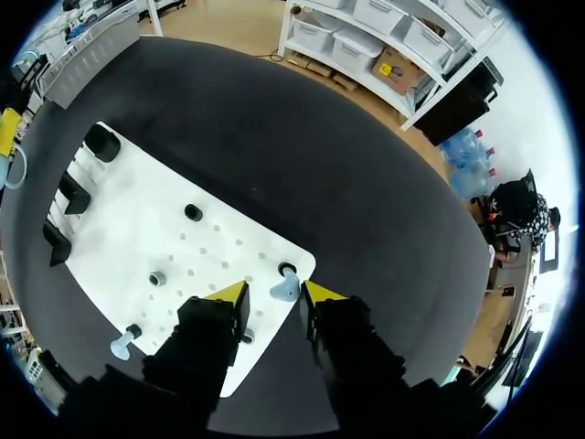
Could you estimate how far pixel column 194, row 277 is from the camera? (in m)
In this image, the depth of pixel column 194, row 277 is roughly 0.129 m.
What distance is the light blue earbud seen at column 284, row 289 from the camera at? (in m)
Relative to the camera, the light blue earbud seen at column 284, row 289 sits at a depth of 0.101 m.
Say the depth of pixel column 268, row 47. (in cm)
Seen from the camera, pixel column 268, row 47 lies at a depth of 119.5 cm.
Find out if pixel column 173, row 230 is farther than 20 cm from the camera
nope
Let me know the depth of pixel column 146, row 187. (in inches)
In this image, the depth of pixel column 146, row 187 is roughly 5.3 in.
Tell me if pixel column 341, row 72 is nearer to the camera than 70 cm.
nope
